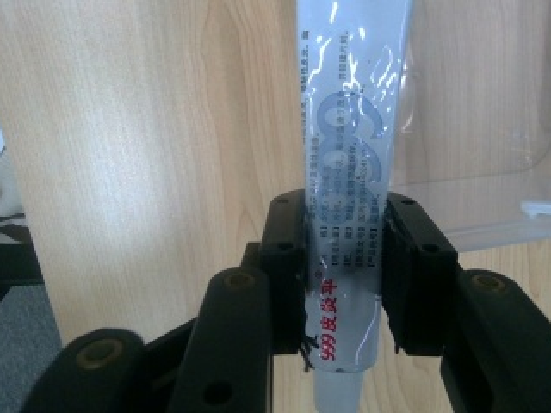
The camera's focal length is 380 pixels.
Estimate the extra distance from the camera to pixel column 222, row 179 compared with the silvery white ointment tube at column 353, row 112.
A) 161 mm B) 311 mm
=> A
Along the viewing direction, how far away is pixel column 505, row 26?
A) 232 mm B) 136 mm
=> A
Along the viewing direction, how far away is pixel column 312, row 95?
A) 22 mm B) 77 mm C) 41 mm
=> B
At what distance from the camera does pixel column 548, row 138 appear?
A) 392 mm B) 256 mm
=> B
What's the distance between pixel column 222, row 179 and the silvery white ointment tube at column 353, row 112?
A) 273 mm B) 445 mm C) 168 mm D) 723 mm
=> C
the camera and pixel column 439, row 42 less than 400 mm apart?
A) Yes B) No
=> A
